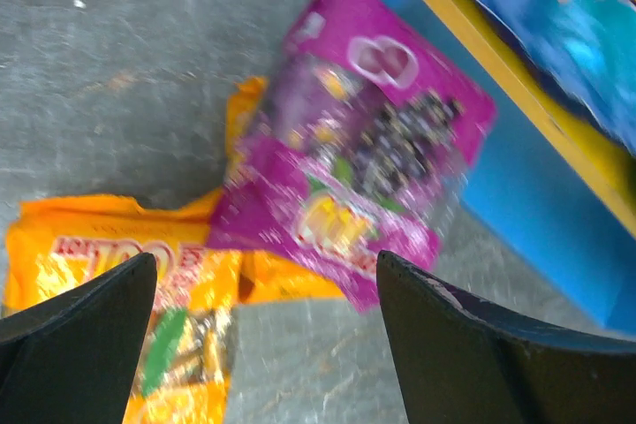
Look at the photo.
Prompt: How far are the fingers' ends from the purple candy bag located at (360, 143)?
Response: Roughly 9.2 centimetres

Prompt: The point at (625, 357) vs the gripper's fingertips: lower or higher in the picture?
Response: Lower

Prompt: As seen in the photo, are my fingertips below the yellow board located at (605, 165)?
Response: Yes

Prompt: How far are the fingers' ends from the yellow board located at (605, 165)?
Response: Roughly 24.0 centimetres

